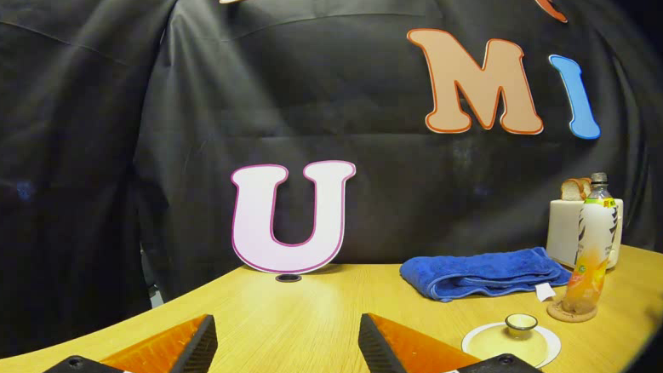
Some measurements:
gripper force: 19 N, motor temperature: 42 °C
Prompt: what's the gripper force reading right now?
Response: the gripper force is 19 N.

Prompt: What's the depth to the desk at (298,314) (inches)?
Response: 14.4 inches.

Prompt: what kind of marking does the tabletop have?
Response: light wood grain

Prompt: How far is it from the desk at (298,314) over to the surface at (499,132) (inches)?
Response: 26.8 inches.

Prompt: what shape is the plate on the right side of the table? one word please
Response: round

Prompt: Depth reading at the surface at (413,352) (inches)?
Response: 3.8 inches.

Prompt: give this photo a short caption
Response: big letters above a tabletop

